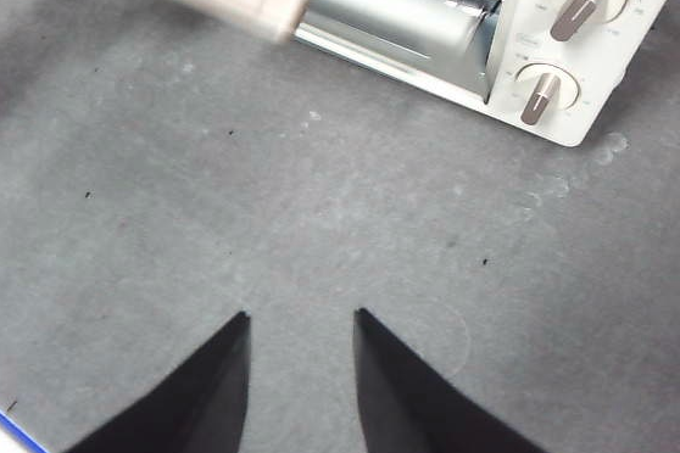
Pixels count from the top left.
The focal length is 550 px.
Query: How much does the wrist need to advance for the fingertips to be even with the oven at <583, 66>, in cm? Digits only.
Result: 20.2
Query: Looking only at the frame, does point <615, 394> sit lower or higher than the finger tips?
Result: lower
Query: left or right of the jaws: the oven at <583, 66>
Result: right
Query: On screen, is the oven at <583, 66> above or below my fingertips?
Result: above
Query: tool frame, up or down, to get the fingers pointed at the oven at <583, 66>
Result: up
